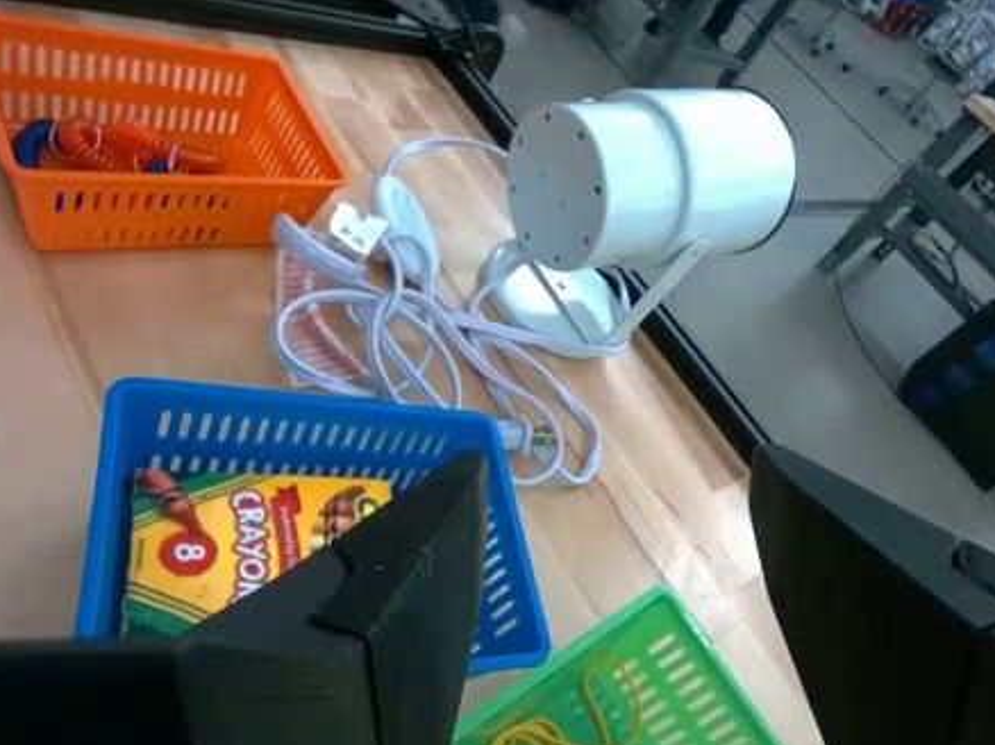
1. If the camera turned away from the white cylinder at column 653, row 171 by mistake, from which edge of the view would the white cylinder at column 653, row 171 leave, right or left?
right
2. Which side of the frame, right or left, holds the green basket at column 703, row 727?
right
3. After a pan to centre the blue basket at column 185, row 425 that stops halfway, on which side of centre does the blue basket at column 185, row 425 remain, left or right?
left
